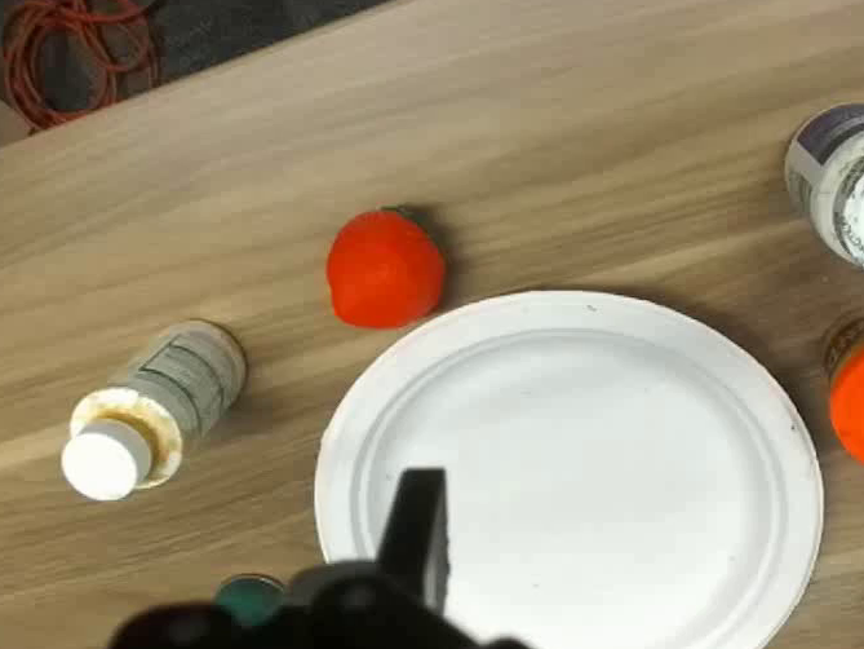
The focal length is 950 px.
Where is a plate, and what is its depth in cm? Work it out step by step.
Pixel: (608, 429)
Edge pixels: (366, 369), (803, 588)
Apparent span = √((803 - 366)² + (588 - 369)²) = 489 px
Physical span ≈ 21.3 cm
Distance = focal length × physical span / apparent span = 950 × 21.3 / 489 = 41.4 cm
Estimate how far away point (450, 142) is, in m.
0.369
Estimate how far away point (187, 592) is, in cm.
46.6
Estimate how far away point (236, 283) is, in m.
0.400
